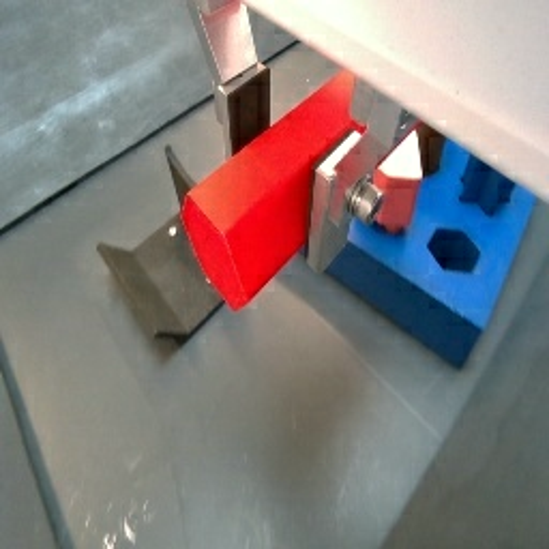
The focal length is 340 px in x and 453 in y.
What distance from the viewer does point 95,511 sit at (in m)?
0.257

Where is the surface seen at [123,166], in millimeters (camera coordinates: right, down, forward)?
(-208, -116, 477)

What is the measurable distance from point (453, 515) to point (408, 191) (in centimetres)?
17.7

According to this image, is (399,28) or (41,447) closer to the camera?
(399,28)

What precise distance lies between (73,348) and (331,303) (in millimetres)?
260

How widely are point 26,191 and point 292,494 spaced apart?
435 mm

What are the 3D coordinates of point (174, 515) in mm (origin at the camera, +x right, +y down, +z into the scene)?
(-71, 137, 251)

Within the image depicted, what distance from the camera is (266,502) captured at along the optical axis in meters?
0.250

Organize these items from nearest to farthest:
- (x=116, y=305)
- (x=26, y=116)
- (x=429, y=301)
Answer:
1. (x=429, y=301)
2. (x=116, y=305)
3. (x=26, y=116)

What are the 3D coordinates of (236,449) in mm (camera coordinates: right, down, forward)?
(-25, 107, 272)

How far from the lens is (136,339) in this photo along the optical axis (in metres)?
0.332

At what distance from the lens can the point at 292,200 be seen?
119 millimetres

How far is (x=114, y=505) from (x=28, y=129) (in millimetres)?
389

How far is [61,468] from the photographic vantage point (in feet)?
0.902

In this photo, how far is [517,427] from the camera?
0.730 feet

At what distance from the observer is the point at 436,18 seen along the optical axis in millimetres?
57

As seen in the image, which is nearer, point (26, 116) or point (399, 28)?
point (399, 28)

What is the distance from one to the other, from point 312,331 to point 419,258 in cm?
10.7

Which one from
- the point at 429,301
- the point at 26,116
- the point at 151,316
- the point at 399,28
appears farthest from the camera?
the point at 26,116

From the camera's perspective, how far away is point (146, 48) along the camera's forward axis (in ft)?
1.669

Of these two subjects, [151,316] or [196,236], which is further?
[151,316]

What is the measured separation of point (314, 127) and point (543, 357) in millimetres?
244

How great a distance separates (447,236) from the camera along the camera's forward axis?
0.309 m
